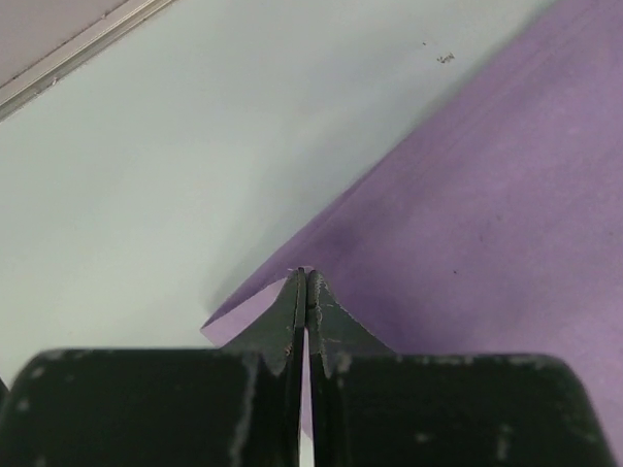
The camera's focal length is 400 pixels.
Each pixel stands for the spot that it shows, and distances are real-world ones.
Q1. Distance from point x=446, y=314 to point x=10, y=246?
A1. Looks like 26.2 cm.

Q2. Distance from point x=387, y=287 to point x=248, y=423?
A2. Looks like 19.4 cm.

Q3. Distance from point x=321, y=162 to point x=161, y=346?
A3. Looks like 14.5 cm.

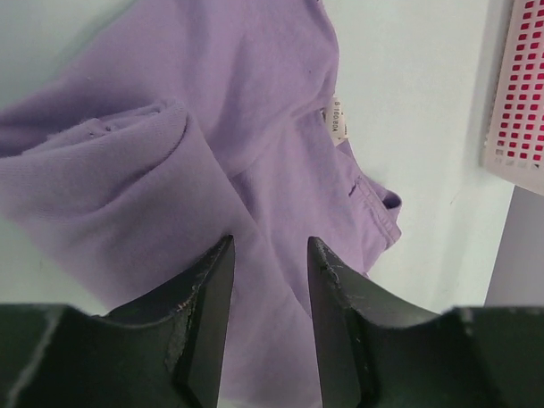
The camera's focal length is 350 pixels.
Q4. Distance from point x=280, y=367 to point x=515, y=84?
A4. Looks like 40.1 cm.

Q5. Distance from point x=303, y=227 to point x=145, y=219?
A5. Looks like 11.2 cm.

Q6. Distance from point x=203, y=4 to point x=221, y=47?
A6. Looks like 1.9 cm.

